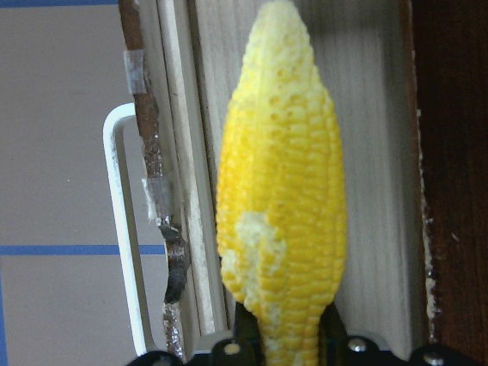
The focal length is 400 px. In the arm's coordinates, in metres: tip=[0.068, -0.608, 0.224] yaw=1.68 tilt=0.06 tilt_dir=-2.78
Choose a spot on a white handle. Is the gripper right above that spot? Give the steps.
White handle: pixel (112, 132)
Going straight down, the gripper lands at: (282, 313)
Gap right in the image ≈ -0.094 m
Gap up in the image ≈ 0.078 m
Image right, in the arm's axes = (cos(yaw), sin(yaw)) = (cos(1.68), sin(1.68)) = (-0.109, 0.994)
Image up, in the arm's axes = (-sin(yaw), cos(yaw)) = (-0.994, -0.109)
Move = gap right · image right + gap up · image up = -0.094 · (-0.109, 0.994) + 0.078 · (-0.994, -0.109) = (-0.067, -0.102) m
New position = tip + move = (0.068, -0.608) + (-0.067, -0.102) = (0.001, -0.710) m
Length of the move = √((-0.067)² + (-0.102)²) = 0.122 m
Lined up (within 0.02 m)? 0.122 ≥ 0.02, so no
